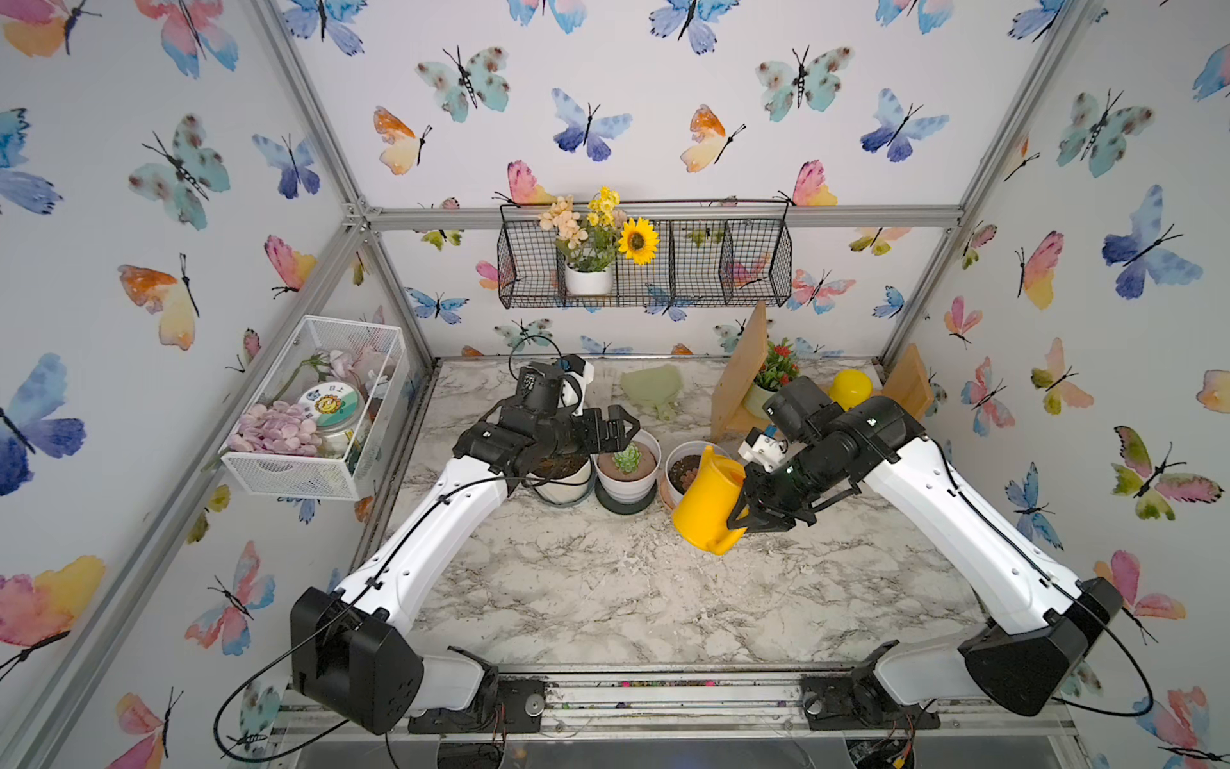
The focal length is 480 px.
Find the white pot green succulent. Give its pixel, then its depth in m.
(630, 475), 0.921 m
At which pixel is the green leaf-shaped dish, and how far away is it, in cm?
(658, 387), 118.9 cm
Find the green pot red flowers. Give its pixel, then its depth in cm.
(781, 364), 95.8 cm
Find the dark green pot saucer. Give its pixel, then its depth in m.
(617, 507), 0.959 m
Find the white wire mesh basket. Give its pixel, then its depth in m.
(319, 429), 0.643 m
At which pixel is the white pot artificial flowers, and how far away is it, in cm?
(591, 231), 86.4 cm
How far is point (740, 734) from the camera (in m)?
0.736
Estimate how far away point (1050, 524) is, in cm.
78.0
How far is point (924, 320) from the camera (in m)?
1.124
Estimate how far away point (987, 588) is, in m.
0.434
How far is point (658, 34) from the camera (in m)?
0.748
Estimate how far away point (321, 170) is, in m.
0.850
